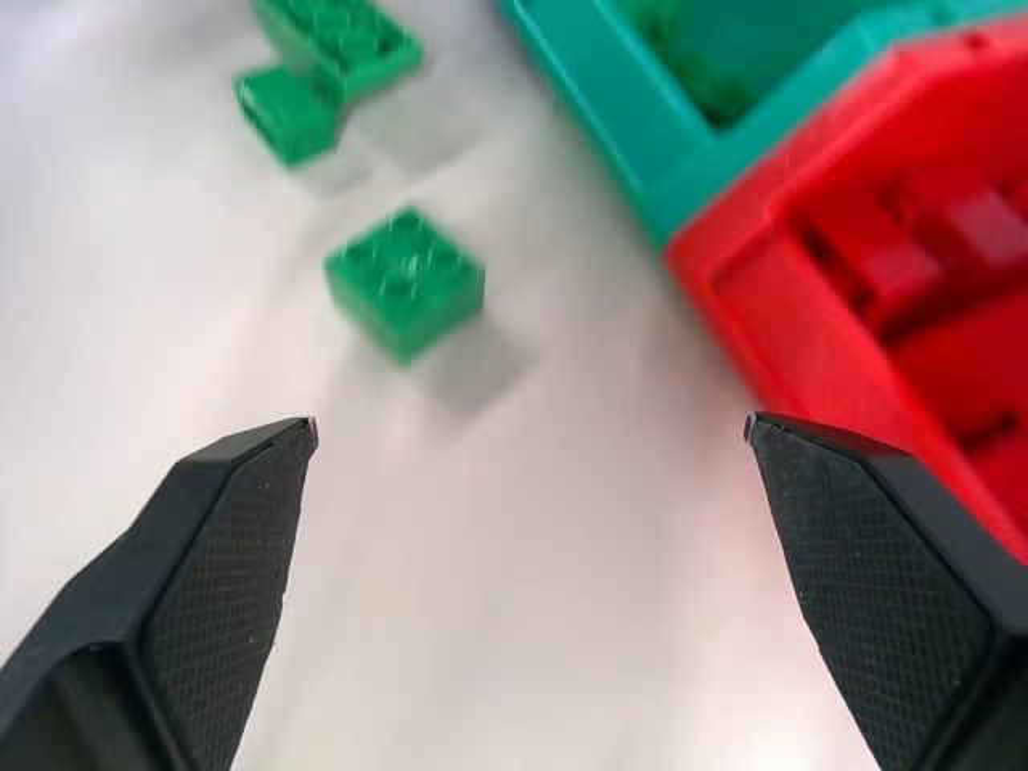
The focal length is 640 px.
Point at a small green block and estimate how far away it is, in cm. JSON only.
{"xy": [402, 280], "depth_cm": 17.0}
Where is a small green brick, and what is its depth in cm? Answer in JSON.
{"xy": [341, 44], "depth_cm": 20.4}
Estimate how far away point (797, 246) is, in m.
0.15
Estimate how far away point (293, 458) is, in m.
0.09
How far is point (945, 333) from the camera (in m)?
0.14
